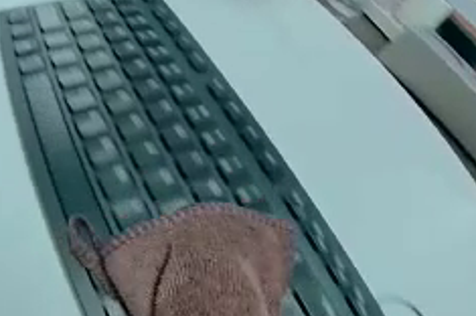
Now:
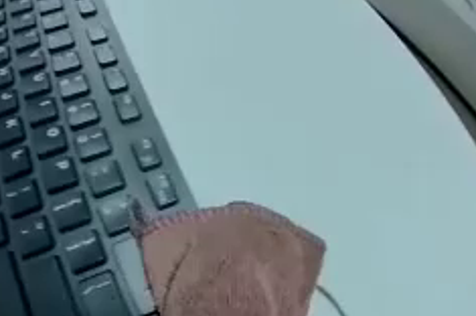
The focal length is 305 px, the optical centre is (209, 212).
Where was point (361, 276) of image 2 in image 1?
[431, 293]
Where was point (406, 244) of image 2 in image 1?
[450, 265]
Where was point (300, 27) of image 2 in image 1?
[343, 87]
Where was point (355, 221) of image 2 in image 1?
[419, 251]
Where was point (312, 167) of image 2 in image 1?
[385, 210]
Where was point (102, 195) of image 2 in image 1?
hidden
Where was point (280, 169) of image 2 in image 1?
[366, 214]
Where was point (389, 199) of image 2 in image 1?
[433, 231]
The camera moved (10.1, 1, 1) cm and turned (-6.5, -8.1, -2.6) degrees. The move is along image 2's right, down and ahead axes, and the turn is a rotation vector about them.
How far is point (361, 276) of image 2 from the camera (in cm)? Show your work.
Match in image 1: (431, 293)
Lens distortion: too large to triangulate
Depth ≈ 16.7 cm
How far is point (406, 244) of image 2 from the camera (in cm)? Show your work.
Match in image 1: (450, 265)
Lens distortion: too large to triangulate
Depth ≈ 18.1 cm
